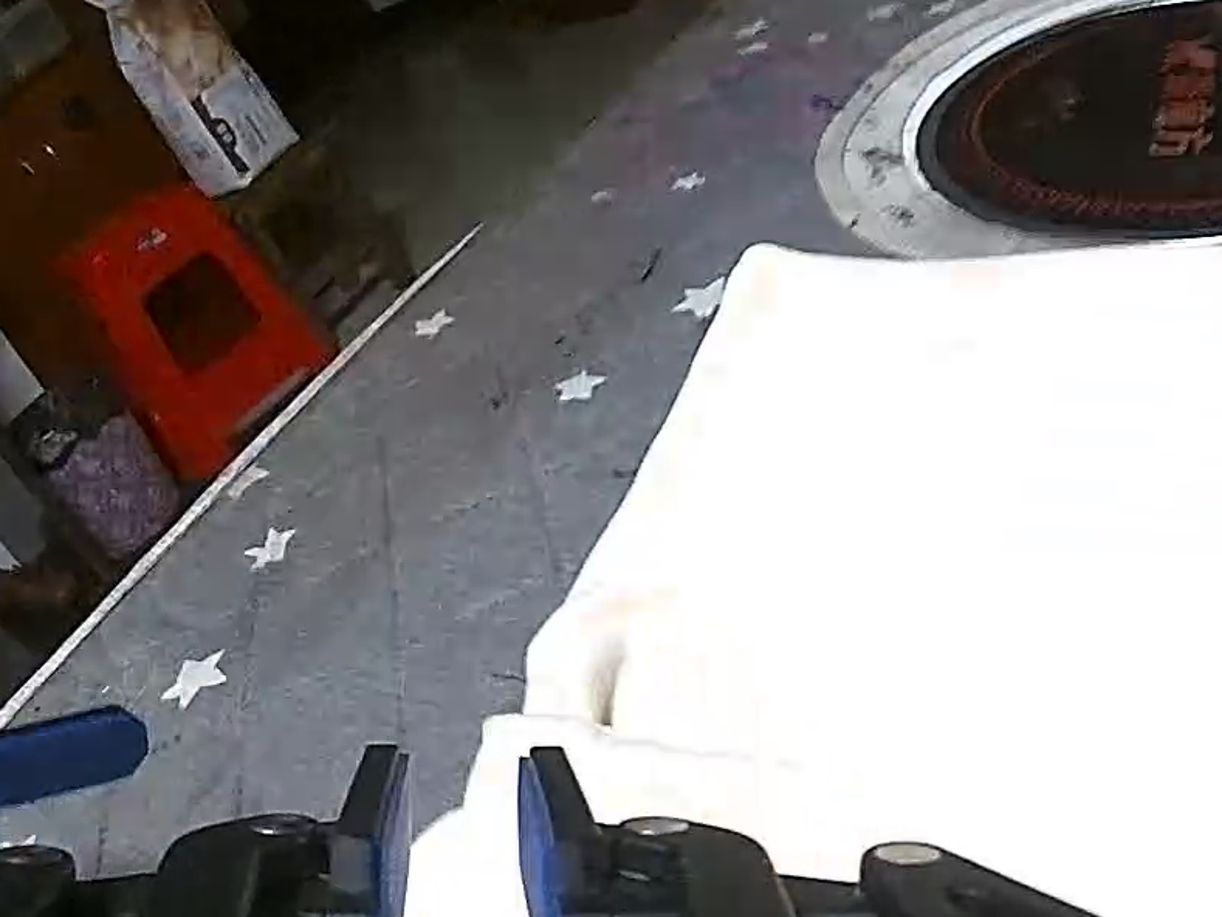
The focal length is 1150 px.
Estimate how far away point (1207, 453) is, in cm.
22.1
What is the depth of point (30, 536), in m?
1.926
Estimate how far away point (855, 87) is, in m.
0.493
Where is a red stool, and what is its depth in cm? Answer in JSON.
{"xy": [209, 341], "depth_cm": 204.4}
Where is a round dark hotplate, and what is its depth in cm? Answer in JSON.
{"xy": [1216, 110], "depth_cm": 34.1}
